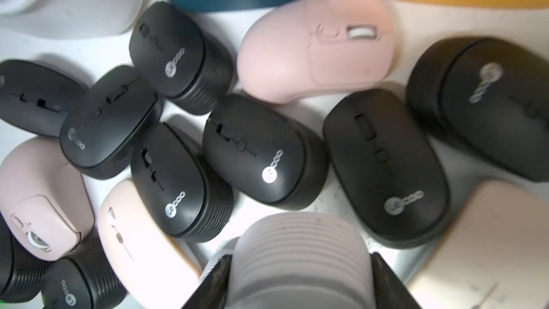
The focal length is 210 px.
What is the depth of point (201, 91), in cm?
15.3
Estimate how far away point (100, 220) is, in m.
0.18
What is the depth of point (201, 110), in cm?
16.3
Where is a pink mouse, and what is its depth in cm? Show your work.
Position in the image: (320, 47)
Opposite edges: (237, 60), (394, 32)
Apparent size = sqrt((394 - 237)**2 + (60 - 32)**2) = 159 px
Actual size ~ 10.3 cm
Depth = focal length * actual size / apparent size = 210 * 10.3 / 159 = 13.6 cm
